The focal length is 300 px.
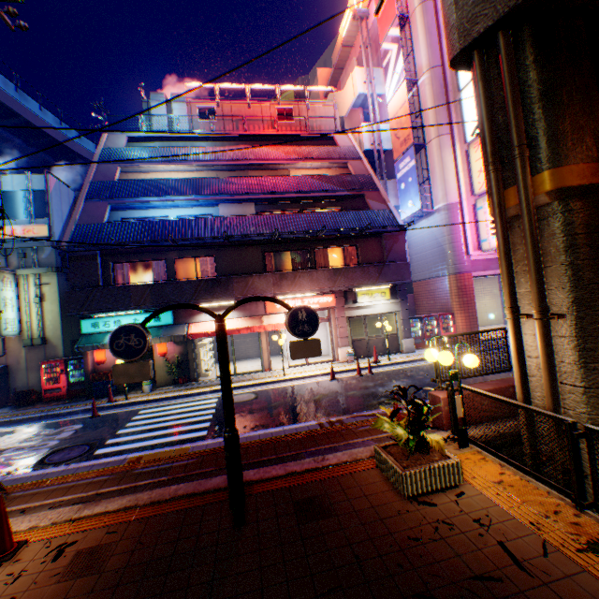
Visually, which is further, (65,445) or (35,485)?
(65,445)

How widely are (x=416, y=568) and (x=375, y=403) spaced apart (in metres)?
7.04

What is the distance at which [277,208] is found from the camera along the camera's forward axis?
19344 mm

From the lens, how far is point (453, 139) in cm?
1908

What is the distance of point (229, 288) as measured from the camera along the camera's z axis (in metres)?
15.5

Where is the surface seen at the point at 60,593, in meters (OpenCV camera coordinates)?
(-2.93, 3.61, 3.67)

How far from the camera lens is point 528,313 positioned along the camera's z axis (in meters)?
5.45

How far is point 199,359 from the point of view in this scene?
17.5 metres

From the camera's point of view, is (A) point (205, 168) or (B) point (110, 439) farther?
(A) point (205, 168)

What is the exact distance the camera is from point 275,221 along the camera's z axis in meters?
16.9

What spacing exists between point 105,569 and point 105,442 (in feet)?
22.1

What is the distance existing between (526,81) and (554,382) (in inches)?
194

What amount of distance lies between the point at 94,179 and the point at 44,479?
16.7 metres

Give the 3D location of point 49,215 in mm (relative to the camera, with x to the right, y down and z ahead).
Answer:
(-13884, -4645, 16609)

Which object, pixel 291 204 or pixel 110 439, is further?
pixel 291 204

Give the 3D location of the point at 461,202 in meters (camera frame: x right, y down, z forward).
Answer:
(10.25, -6.11, 18.91)

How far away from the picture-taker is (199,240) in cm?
1548

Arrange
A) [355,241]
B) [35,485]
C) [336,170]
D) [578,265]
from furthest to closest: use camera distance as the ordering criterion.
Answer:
1. [336,170]
2. [355,241]
3. [35,485]
4. [578,265]

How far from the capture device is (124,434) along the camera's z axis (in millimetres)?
10039

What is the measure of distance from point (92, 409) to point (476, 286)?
29984 millimetres

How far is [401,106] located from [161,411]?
24053mm

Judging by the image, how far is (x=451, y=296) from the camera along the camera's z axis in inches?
766

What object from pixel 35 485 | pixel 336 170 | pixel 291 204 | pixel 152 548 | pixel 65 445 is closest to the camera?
pixel 152 548
